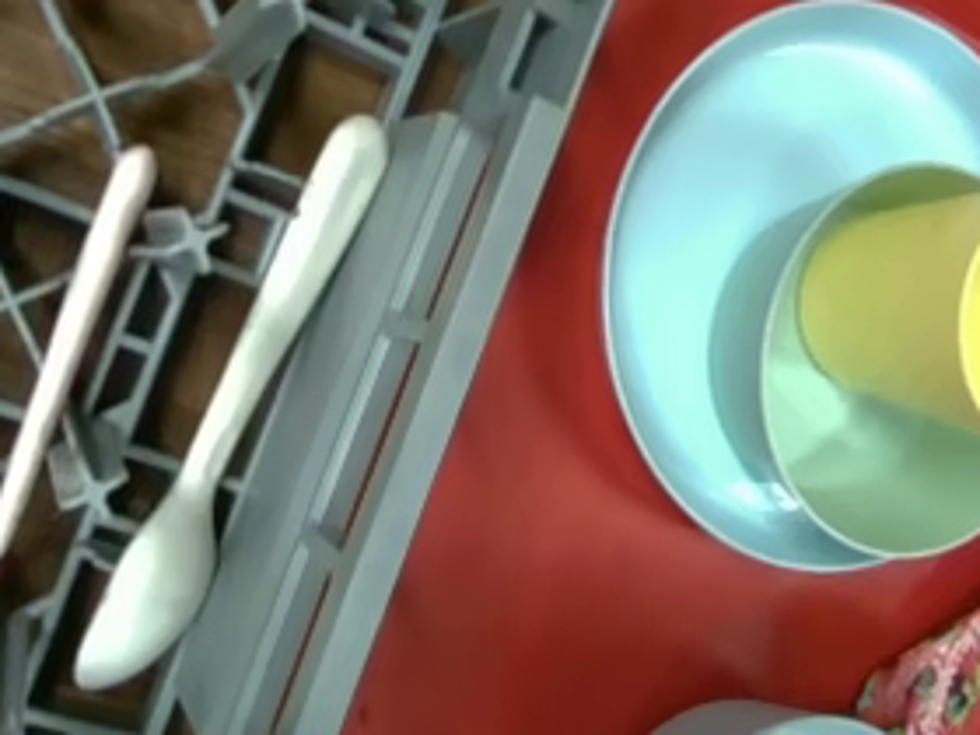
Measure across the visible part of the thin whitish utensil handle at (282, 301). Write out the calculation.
True span ≈ 10.3 cm
Endpoints: (189, 489), (374, 119)
Span in pixels = √((374 - 189)² + (489 - 119)²) = 414 px
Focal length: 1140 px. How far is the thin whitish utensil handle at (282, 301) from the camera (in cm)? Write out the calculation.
Distance from the camera = focal length × true span / span in pixels = 1140 × 10.3 / 414 = 28.4 cm
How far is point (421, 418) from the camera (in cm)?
23.0
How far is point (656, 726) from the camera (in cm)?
37.0
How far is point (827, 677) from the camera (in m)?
0.396
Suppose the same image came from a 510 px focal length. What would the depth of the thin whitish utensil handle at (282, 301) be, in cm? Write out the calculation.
Distance from the camera = focal length × true span / span in pixels = 510 × 10.3 / 414 = 12.7 cm
